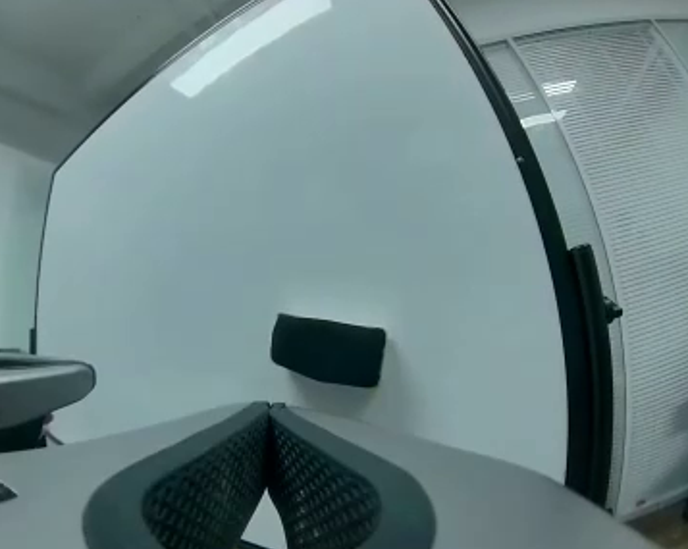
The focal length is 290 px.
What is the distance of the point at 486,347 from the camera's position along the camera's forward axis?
9.59 inches

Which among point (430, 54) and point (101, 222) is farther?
point (101, 222)

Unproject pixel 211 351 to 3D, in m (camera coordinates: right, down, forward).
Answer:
(-0.162, 0.099, 0.332)

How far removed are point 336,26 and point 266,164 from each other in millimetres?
231

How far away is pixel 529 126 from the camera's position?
1.267 meters

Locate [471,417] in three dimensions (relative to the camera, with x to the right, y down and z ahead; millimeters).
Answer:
(112, 121, 239)

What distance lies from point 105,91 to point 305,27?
2.797m

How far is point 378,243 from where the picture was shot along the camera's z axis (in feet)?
0.932

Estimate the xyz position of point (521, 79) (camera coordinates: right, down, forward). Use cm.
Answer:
(98.6, -98.2, 129.9)

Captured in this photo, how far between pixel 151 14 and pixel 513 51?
2.456 m

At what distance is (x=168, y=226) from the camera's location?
388 mm

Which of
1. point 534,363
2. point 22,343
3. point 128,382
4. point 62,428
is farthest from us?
point 22,343

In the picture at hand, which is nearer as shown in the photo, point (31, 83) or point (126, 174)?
point (126, 174)

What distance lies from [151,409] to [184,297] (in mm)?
187

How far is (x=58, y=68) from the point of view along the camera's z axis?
1325 mm

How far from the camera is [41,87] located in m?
1.255

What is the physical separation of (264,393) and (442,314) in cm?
20.0

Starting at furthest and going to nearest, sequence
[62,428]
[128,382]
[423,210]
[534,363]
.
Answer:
[62,428], [128,382], [423,210], [534,363]

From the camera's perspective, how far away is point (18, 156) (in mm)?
1123

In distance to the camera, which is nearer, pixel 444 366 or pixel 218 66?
pixel 444 366

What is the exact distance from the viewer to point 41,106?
4.180 ft

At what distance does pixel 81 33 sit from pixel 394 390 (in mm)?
2923

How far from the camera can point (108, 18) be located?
1.222 m
